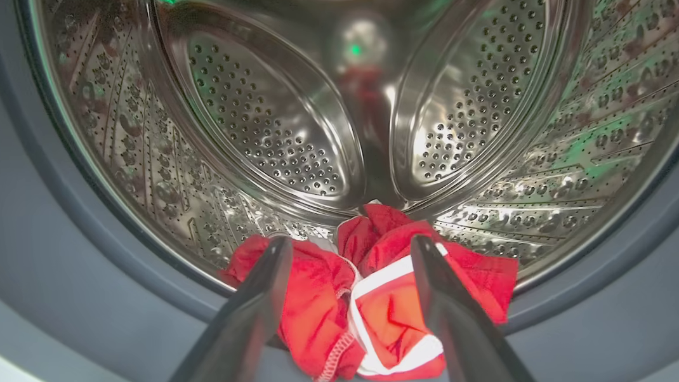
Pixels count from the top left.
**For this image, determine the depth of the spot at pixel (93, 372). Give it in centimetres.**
13.0

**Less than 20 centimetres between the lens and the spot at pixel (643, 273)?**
yes

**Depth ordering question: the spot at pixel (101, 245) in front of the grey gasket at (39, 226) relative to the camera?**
no

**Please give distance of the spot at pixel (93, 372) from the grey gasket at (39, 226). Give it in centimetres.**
7.8

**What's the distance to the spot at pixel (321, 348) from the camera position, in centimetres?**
15.5

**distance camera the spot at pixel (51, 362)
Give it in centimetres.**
12.1

